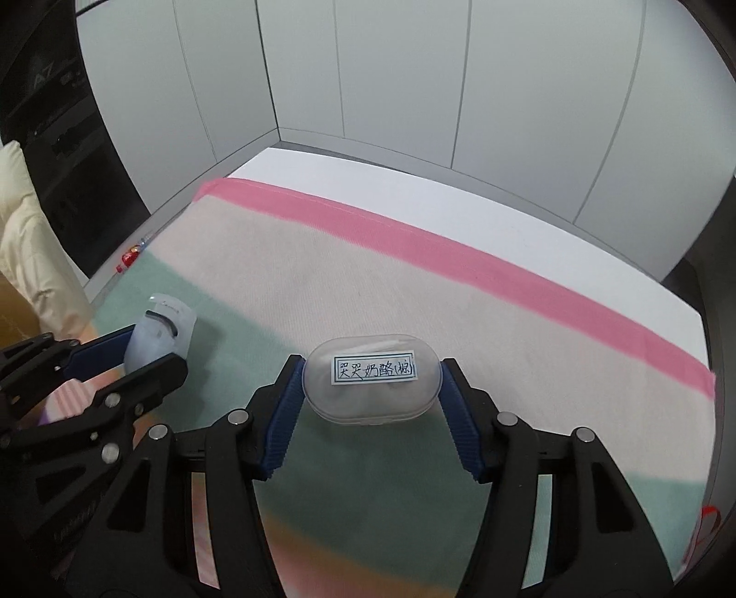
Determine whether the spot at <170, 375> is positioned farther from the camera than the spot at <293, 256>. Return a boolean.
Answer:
false
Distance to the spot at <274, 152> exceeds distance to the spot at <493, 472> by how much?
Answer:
22.1 centimeters
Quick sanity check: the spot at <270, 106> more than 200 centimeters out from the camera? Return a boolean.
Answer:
false
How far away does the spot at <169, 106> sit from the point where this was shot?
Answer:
69.0 centimeters
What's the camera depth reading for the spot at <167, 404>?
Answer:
12.6 centimeters
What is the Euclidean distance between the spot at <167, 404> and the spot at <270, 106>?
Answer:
141.1 centimeters
